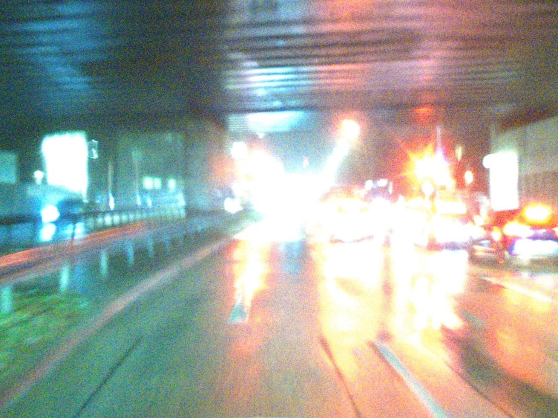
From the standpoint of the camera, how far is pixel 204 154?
27645mm

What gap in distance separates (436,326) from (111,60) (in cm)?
1165

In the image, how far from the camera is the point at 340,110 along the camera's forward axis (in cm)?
2724

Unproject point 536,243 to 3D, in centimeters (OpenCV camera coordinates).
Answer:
(613, 78, 1481)

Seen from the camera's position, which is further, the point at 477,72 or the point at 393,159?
the point at 393,159

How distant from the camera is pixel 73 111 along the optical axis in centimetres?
2547

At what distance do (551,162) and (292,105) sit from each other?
37.6 ft

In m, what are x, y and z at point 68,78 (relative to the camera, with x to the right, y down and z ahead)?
(-6.48, -3.82, 18.46)

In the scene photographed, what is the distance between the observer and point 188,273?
13.0 metres

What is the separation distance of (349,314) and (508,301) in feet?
10.3

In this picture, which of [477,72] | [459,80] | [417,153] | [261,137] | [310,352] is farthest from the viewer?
[417,153]

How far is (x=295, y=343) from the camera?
686 cm

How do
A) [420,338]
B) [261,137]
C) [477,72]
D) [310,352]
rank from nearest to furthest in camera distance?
[310,352], [420,338], [477,72], [261,137]

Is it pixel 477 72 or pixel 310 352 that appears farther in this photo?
pixel 477 72

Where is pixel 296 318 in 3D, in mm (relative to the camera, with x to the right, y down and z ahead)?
(238, 1427, 8350)

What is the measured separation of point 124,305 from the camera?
831 cm

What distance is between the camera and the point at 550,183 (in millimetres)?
26932

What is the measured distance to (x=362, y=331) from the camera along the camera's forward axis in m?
7.43

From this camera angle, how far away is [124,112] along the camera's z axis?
86.3 ft

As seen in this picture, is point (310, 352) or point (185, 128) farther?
point (185, 128)

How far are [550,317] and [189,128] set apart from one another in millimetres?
20834

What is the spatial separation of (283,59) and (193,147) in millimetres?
12015

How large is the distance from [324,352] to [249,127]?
26985 mm
